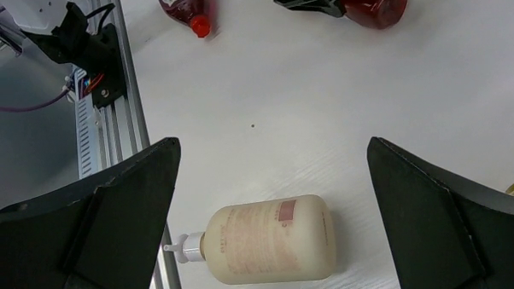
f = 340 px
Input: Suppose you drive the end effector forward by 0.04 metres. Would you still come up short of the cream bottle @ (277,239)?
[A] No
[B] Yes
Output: A
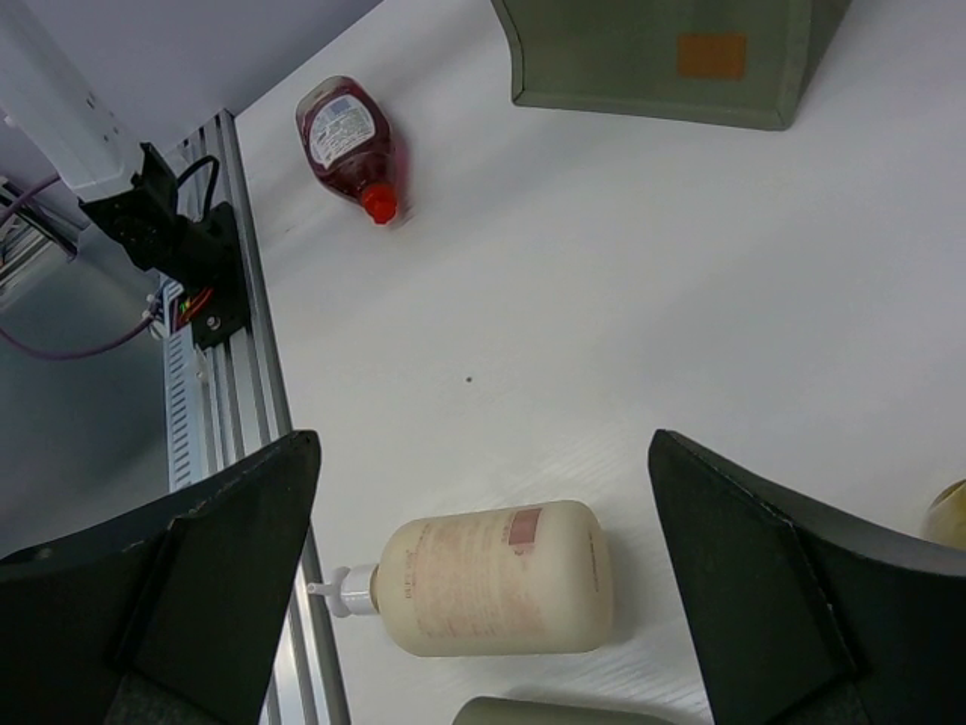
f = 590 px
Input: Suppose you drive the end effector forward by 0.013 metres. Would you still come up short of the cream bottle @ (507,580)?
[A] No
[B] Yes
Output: B
